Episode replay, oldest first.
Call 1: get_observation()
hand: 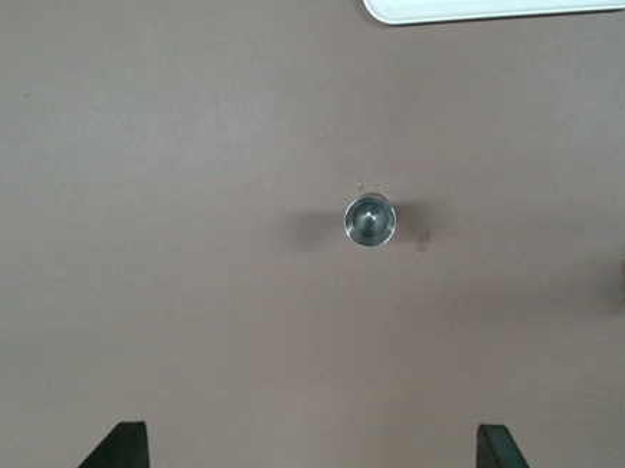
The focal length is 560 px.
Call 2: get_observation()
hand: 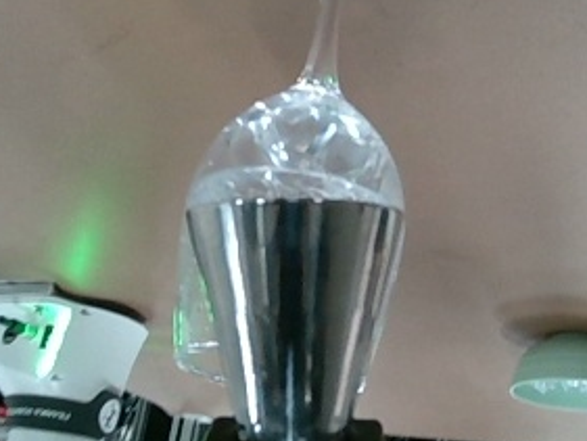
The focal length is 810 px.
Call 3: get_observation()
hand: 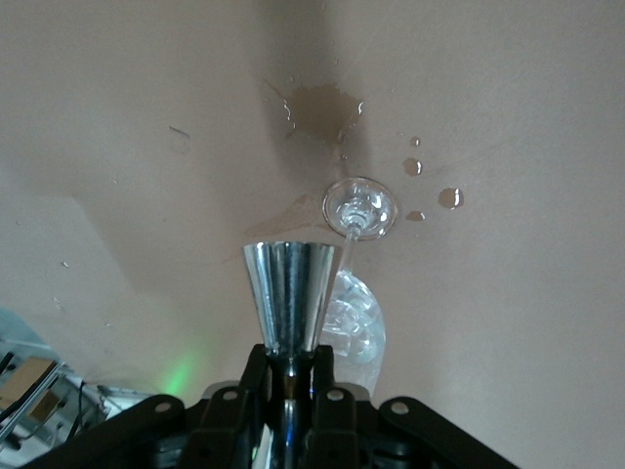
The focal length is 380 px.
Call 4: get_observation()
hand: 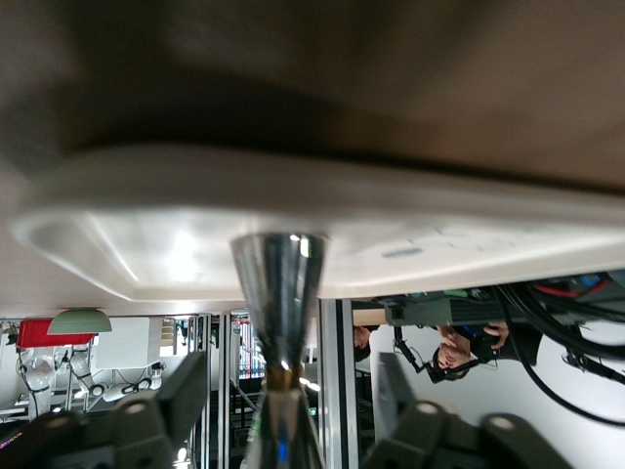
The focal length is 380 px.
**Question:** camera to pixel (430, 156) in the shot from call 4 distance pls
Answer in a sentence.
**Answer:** The camera sees pixel (430, 156) in the shot from call 4 at a depth of 7.5 centimetres.

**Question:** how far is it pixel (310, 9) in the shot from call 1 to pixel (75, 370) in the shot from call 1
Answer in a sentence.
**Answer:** Pixel (75, 370) in the shot from call 1 lies at a distance from pixel (310, 9) in the shot from call 1 of about 50.1 centimetres.

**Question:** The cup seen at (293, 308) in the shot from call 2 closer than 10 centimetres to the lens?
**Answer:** No.

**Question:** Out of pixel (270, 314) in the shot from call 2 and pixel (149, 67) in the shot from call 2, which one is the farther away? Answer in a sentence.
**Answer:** Looking at pixel (270, 314) in the shot from call 2 and pixel (149, 67) in the shot from call 2, the one further back is pixel (149, 67) in the shot from call 2.

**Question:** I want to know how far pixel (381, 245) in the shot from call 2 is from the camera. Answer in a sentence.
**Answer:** Looking through the camera, pixel (381, 245) in the shot from call 2 is about 15.0 centimetres away.

